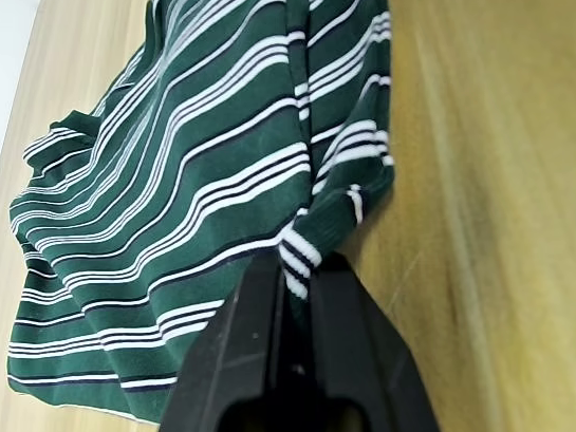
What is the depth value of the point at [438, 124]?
Approx. 89 millimeters

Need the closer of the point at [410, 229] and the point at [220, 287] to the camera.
The point at [410, 229]

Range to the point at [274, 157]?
Approx. 102 millimeters

